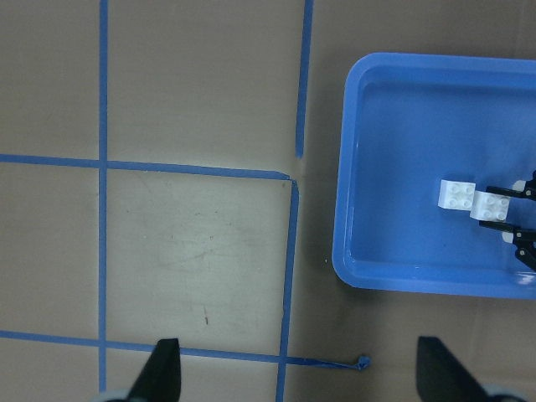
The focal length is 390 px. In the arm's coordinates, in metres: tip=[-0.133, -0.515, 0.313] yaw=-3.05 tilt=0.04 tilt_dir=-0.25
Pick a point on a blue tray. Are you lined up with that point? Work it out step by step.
Blue tray: pixel (429, 119)
Spot straight below the gripper: (292, 223)
Error right in the picture ≈ 0.161 m
Error up in the picture ≈ 0.122 m
Picture right, in the arm's axes = (cos(yaw), sin(yaw)) = (cos(-3.05), sin(-3.05)) = (-0.996, -0.091)
Picture up, in the arm's axes = (-sin(yaw), cos(yaw)) = (0.091, -0.996)
Move = error right · picture right + error up · picture up = 0.161 · (-0.996, -0.091) + 0.122 · (0.091, -0.996) = (-0.149, -0.136) m
Target = tip + move = (-0.133, -0.515) + (-0.149, -0.136) = (-0.282, -0.651) m
Distance to move = √((-0.149)² + (-0.136)²) = 0.202 m
Lined up (within 0.02 m)? 0.202 ≥ 0.02, so no
